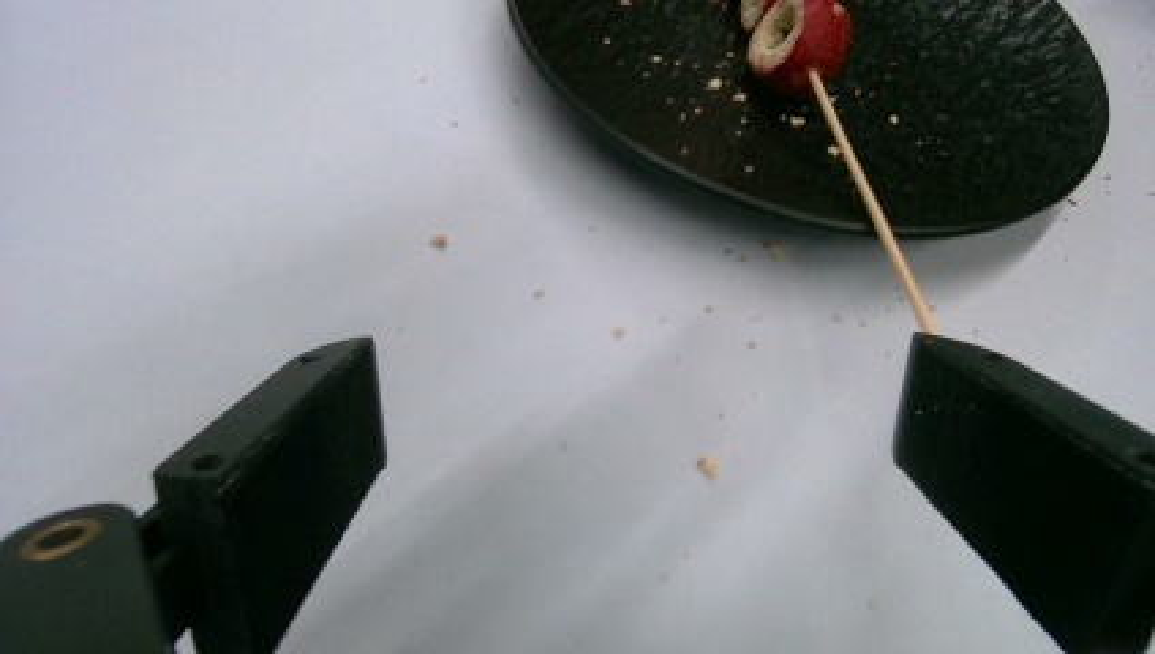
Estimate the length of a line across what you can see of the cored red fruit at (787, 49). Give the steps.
Actual span ≈ 3.0 cm
Edges: (750, 49), (845, 49)
Span in the image = 845 − 750 = 95 px
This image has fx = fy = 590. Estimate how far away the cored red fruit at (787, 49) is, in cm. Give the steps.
Depth = focal length × actual span ÷ span in the image = 590 × 3.0 ÷ 95 = 18.6 cm
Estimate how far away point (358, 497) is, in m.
0.086
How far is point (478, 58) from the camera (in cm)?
20.7
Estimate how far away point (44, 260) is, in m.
0.151
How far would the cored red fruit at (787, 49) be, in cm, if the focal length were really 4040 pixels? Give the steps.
Depth = focal length × actual span ÷ span in the image = 4040 × 3.0 ÷ 95 = 127.6 cm
